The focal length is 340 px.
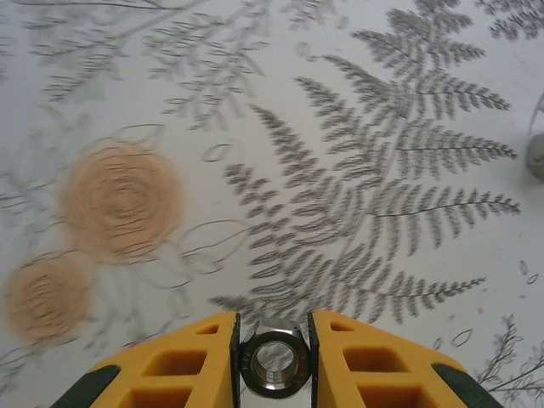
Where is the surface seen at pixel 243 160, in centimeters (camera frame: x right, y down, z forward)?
(-0.8, -1.5, 11.4)

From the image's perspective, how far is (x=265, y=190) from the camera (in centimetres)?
11.5

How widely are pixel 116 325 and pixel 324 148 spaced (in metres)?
0.093

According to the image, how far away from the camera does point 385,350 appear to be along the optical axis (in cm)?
6.9

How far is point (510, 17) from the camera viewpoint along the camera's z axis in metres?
0.120

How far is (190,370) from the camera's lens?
7.2 cm

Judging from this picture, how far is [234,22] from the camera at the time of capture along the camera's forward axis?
11.4 cm

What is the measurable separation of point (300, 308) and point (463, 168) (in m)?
0.076

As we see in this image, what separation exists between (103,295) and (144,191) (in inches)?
1.49

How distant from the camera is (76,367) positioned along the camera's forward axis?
11.2cm

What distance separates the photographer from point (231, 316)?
0.281 feet

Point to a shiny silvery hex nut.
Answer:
[274, 367]

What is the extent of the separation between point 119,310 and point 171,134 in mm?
62

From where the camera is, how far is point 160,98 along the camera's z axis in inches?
4.43

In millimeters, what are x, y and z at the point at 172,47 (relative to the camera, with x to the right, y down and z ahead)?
(-32, -53, 113)

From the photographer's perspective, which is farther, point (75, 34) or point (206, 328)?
point (75, 34)

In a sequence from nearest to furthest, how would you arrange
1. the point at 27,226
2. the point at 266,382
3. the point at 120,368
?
the point at 120,368, the point at 266,382, the point at 27,226

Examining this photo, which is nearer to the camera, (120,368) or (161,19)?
(120,368)

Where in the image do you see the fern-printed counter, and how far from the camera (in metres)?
(357,170), 0.117 metres
